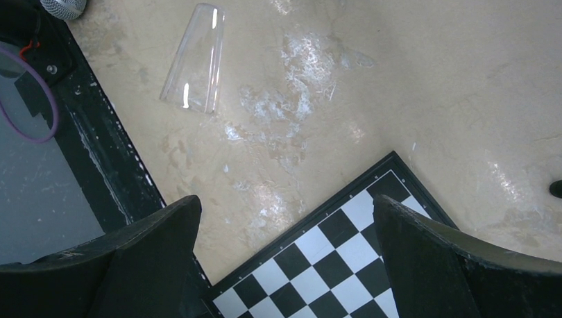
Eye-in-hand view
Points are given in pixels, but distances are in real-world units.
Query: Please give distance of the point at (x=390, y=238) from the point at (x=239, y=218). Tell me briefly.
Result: 12.0 in
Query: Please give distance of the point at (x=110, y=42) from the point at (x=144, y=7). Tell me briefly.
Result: 2.9 in
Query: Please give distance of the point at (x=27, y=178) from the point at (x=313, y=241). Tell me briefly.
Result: 18.6 in
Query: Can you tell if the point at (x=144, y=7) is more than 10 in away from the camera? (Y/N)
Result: Y.
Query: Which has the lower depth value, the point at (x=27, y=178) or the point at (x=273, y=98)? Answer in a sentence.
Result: The nearer one is the point at (x=273, y=98).
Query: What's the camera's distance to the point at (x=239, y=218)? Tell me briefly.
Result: Looks like 16.0 in.
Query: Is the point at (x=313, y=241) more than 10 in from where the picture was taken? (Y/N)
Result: Y.
